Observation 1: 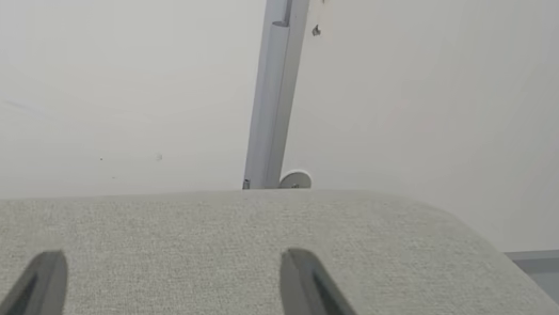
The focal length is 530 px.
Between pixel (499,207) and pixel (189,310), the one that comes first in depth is pixel (189,310).
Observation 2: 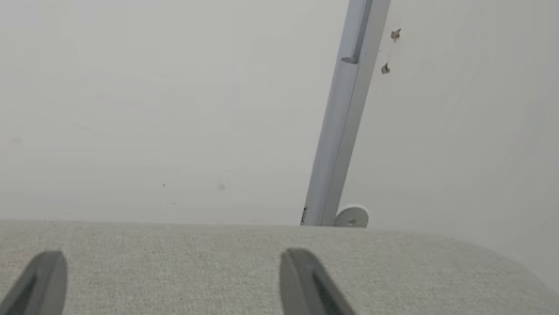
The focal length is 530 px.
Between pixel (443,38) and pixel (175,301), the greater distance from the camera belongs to pixel (443,38).
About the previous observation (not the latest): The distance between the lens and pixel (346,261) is 14.5 inches.
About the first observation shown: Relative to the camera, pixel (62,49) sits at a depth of 18.2 inches.
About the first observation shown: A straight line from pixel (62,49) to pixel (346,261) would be 12.2 inches long.
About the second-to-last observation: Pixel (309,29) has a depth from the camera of 23.8 inches.
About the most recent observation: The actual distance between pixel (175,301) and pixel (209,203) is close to 10.2 inches.
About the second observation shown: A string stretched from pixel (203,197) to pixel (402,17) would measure 11.1 inches.
